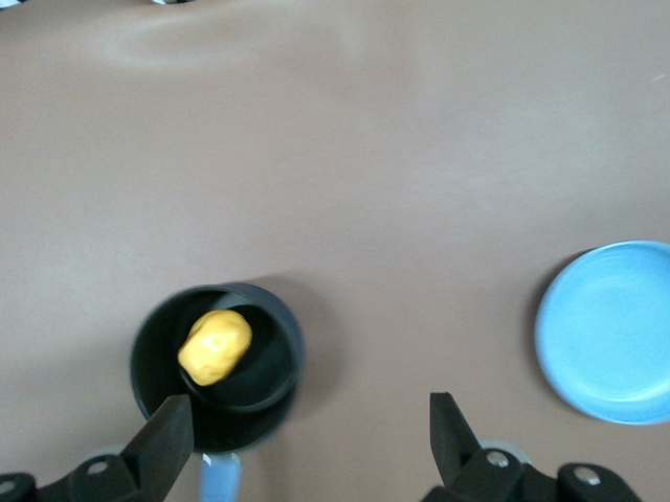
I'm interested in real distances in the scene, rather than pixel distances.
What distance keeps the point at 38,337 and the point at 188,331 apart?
19.3 cm

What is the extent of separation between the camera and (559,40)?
0.449 meters

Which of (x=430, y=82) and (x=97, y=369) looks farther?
(x=97, y=369)

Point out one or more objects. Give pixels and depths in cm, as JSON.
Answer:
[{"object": "pot", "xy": [262, 413], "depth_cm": 45.2}]

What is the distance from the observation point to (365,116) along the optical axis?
0.463m

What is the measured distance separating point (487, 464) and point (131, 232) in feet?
1.581

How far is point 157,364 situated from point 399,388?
0.892 feet

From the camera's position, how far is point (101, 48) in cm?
47.7

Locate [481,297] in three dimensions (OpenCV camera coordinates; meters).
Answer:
(0.163, 0.051, 0.461)

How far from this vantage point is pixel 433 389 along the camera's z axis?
0.467 meters

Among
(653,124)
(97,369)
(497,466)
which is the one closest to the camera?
(497,466)

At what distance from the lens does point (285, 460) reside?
0.478 m

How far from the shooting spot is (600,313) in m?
0.448

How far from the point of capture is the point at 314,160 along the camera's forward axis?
468 mm

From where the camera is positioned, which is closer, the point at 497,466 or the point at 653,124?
the point at 497,466

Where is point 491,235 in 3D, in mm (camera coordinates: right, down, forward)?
(175, -19, 459)

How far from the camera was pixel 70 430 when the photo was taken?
0.494 meters

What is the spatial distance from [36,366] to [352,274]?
406 millimetres
